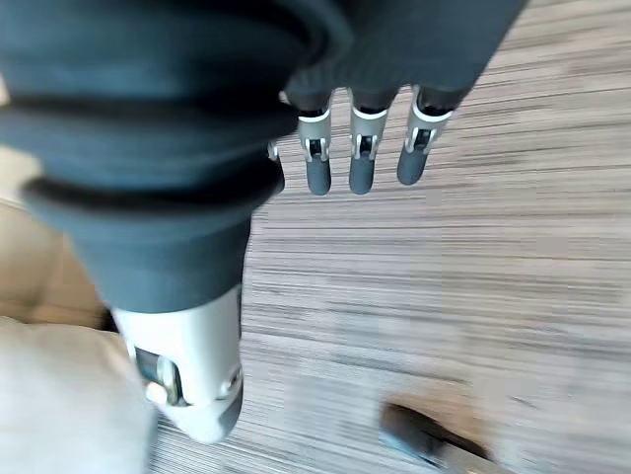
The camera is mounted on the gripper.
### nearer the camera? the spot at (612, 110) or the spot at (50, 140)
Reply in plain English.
The closer one is the spot at (50, 140).

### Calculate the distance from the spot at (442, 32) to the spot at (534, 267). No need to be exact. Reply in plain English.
Best guess: 61 centimetres.

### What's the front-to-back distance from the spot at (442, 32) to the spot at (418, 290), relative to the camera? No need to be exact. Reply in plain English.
My estimate is 53 centimetres.

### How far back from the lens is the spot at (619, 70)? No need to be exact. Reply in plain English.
About 58 centimetres.

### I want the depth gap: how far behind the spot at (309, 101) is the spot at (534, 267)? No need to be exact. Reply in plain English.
44 centimetres behind.

